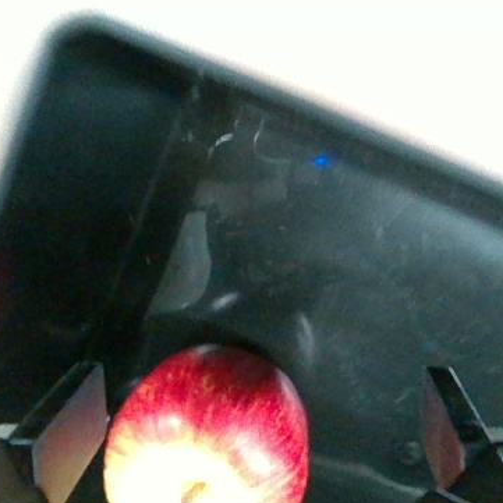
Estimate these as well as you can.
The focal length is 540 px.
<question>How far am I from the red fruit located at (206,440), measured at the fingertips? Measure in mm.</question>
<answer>28mm.</answer>
